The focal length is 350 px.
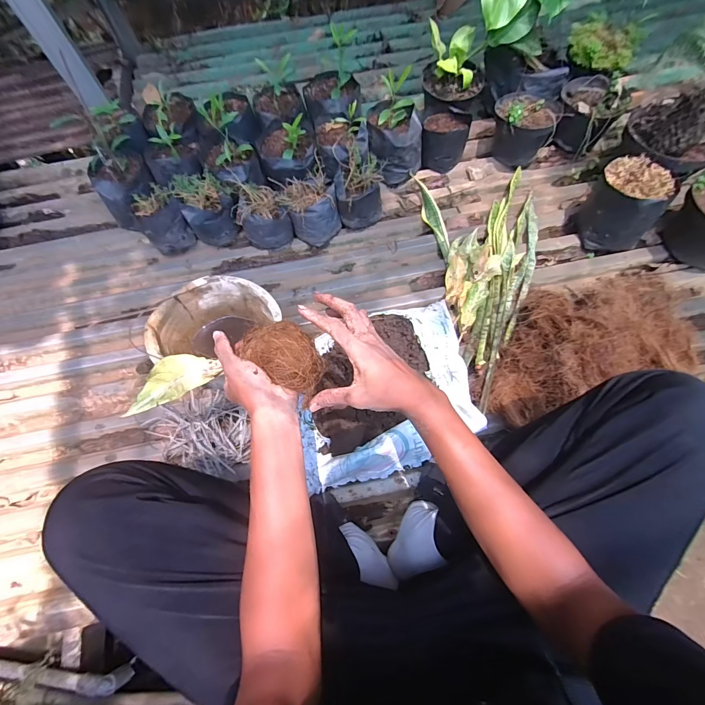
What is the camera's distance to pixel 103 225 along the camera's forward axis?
103.8 centimetres

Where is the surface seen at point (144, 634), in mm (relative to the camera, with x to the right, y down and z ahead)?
(-213, 288, 358)

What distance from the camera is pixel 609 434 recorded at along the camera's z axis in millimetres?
378

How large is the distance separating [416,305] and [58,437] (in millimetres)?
868

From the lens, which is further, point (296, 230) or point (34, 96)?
point (34, 96)

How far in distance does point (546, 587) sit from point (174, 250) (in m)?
1.035

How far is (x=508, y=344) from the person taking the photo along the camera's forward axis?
2.559 feet

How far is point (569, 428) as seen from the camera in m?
0.434

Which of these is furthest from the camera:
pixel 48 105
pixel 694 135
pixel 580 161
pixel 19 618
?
pixel 48 105

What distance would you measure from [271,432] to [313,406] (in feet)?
0.190

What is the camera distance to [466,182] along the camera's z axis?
99.9cm

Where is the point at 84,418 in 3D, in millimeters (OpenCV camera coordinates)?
(-605, 148, 791)

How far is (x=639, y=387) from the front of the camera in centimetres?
37.3

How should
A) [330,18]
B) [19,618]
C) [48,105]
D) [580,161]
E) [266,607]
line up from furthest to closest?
[330,18] > [48,105] > [580,161] > [19,618] > [266,607]

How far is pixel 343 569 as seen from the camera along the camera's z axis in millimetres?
509

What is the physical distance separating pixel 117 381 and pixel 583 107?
1.382 metres

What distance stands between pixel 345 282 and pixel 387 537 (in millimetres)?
591

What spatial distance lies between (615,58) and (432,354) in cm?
96.3

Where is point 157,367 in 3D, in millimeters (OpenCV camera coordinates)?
(-268, 21, 482)

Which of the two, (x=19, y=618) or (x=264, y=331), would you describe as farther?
(x=19, y=618)

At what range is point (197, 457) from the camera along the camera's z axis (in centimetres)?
71.2

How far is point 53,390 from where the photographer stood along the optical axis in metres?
0.818

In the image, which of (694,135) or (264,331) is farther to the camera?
(694,135)
